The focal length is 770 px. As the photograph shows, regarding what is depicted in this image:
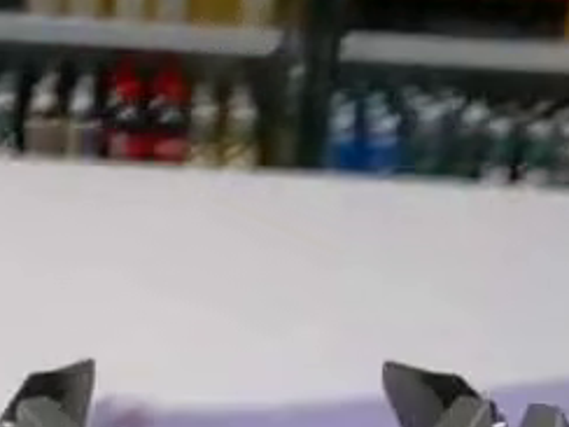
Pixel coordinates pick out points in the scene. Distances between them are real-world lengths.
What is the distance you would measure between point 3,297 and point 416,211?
0.290m

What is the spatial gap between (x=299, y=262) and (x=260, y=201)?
0.265 ft

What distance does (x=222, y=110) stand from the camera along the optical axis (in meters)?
1.434

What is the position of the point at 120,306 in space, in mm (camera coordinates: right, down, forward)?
(-87, 49, 399)

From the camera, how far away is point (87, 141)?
1.315 metres

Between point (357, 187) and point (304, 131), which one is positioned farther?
point (304, 131)

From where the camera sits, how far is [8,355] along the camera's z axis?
13.77 inches

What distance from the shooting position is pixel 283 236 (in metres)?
0.493

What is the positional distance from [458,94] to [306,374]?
132.2 centimetres

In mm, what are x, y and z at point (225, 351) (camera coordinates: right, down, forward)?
(-30, 67, 379)

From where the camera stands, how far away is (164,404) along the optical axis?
33.8cm

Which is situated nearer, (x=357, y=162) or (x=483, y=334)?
(x=483, y=334)

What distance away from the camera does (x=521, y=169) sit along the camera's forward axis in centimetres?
150.3

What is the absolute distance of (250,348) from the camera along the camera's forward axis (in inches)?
15.11

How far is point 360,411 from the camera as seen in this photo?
1.156 feet

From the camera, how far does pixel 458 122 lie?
145.0 centimetres

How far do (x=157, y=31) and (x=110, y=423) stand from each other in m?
1.023

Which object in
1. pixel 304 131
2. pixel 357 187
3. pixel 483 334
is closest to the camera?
pixel 483 334

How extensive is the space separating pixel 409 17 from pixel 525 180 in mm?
389

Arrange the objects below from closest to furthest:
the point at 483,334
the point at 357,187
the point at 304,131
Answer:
the point at 483,334 → the point at 357,187 → the point at 304,131

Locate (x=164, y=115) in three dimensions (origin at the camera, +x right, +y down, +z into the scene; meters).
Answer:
(-0.215, -0.173, 1.342)
